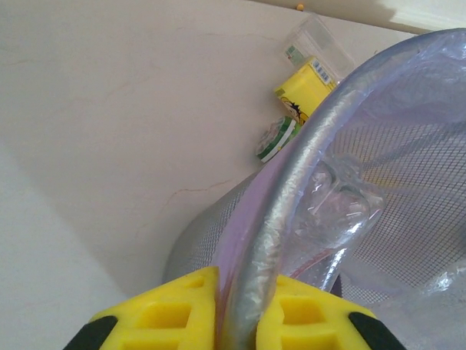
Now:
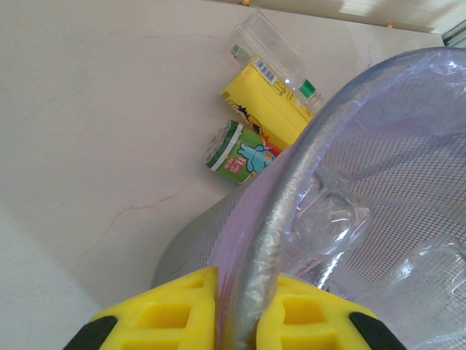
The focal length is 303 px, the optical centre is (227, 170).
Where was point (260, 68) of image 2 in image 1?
[316, 69]
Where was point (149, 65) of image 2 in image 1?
[209, 59]
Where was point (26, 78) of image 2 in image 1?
[103, 64]
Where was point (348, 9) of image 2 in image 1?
[399, 19]
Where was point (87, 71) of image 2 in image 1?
[155, 61]
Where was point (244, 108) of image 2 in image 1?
[297, 106]
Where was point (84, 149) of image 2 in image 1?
[149, 132]
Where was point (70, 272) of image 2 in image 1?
[130, 241]
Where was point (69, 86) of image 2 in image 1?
[139, 74]
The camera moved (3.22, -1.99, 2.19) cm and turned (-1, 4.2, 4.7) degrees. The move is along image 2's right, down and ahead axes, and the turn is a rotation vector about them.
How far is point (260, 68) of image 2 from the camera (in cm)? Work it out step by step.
In image 1: (316, 69)
Lens distortion: small
With the camera's turn undone = (316, 69) rotated by (1, -4.2, -4.7) degrees = (284, 59)
Shift in x = 284 - 260 = 24 px
Pixels from centre = 284 - 227 = 57 px
Depth = (focal length × move right - pixels from centre × move ahead) / shift = (303 × 3.22 - 57 × 2.19) / 24 = (975.66 - 124.83) / 24 = 850.83 / 24 = 35.5 cm
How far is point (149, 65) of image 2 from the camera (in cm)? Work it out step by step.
In image 1: (209, 59)
Lens distortion: small
With the camera's turn undone = (209, 59) rotated by (1, -4.2, -4.7) degrees = (177, 55)
Shift in x = 177 - 149 = 28 px
Pixels from centre = 177 - 227 = -50 px
Depth = (focal length × move right - pixels from centre × move ahead) / shift = (303 × 3.22 - (-50) × 2.19) / 28 = (975.66 - (-109.5)) / 28 = 1085.16 / 28 = 38.8 cm
